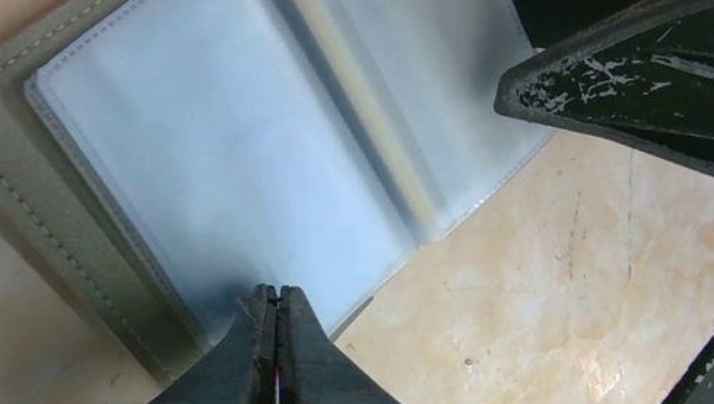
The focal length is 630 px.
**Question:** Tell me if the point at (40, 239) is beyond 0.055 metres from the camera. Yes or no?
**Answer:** Yes.

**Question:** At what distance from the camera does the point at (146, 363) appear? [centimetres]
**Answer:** It's about 13.4 centimetres away.

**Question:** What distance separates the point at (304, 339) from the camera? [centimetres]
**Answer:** Close to 11.0 centimetres.

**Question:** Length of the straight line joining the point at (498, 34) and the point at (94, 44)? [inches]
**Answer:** 4.5 inches

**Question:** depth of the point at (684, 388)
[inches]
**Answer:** 11.6 inches from the camera.

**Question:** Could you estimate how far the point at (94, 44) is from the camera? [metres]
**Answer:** The depth is 0.122 metres.

